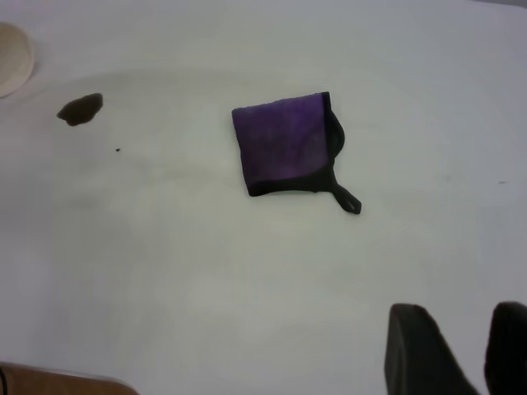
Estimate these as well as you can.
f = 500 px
how big is the stain lengthwise
(in cm) Answer in JSON.
=> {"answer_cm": 5.2}
Next, the distance between the rag @ (284,144) and the stain @ (79,108). (in cm) Answer in JSON.
=> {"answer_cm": 24.8}
how far away is the stain from the camera in this shot
(in cm) Answer in JSON.
=> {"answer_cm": 59.9}
From the camera, how far is the rag, in cm? Answer in JSON.
=> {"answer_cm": 56.5}
